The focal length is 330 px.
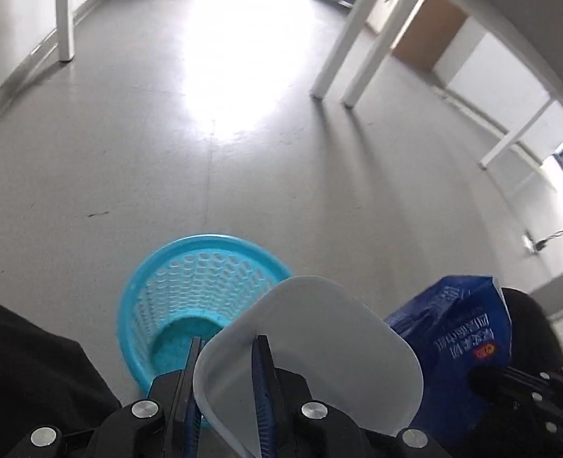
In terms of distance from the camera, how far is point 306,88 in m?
1.284

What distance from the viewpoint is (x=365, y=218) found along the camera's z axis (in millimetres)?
973

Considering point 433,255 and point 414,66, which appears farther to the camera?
point 414,66

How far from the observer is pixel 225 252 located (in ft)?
1.557

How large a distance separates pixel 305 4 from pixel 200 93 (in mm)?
1870

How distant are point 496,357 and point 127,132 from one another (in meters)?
0.929

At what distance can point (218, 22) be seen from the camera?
143.5 centimetres

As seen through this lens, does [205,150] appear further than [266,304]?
Yes

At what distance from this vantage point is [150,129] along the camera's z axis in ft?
2.805

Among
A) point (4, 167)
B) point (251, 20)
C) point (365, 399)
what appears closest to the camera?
point (365, 399)

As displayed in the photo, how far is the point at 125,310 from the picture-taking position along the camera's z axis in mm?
359

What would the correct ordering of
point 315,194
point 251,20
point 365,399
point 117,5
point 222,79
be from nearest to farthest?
point 365,399
point 315,194
point 222,79
point 117,5
point 251,20

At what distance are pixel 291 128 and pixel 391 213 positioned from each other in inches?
16.81

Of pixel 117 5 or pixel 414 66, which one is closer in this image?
pixel 117 5

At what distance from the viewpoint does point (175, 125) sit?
0.898 m

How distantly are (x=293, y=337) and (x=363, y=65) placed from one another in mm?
1286

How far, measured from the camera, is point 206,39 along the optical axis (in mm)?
1278

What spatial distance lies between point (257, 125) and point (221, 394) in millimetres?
1002

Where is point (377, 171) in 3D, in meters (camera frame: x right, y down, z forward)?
(0.344, -0.206, 1.135)

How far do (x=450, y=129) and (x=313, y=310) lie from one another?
201.6cm

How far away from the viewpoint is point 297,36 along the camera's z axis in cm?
164.0

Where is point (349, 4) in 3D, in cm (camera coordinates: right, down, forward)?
(75.9, -221.6, 267.2)

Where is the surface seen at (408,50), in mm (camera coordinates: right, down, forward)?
(993, -1343, 2095)
